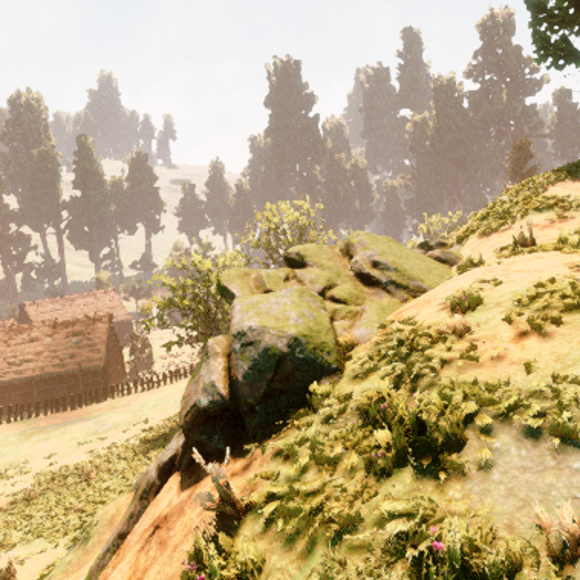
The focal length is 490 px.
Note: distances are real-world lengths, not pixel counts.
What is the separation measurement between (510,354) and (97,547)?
35.8 ft

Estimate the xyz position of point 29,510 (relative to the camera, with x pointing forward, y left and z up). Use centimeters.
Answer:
(2406, 1090, -933)

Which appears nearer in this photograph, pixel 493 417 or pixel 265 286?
pixel 493 417

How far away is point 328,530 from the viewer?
463 centimetres

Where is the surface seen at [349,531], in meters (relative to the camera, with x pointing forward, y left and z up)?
(4.58, -0.58, -2.14)

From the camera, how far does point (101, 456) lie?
31.1m

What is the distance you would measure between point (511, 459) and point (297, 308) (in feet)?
13.2

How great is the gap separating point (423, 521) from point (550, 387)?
5.81 feet

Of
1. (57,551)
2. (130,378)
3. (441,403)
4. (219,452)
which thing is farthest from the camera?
(130,378)

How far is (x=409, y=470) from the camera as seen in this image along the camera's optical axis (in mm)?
4732

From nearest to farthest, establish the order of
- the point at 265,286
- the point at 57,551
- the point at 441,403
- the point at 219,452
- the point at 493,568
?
the point at 493,568 → the point at 441,403 → the point at 219,452 → the point at 265,286 → the point at 57,551

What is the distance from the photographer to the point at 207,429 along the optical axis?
7369mm

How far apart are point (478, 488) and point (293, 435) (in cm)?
271

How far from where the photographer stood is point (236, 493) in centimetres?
587

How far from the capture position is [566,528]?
3.50 metres

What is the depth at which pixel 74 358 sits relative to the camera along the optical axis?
53.1 m

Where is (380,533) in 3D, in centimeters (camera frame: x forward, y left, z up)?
(438, -82, -208)

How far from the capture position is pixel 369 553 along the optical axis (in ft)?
13.9

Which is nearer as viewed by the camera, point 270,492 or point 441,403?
point 441,403

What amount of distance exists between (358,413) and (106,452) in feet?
97.3

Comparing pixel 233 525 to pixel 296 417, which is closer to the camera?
pixel 233 525

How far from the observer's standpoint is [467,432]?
182 inches

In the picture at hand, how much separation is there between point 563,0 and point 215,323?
25.2 meters
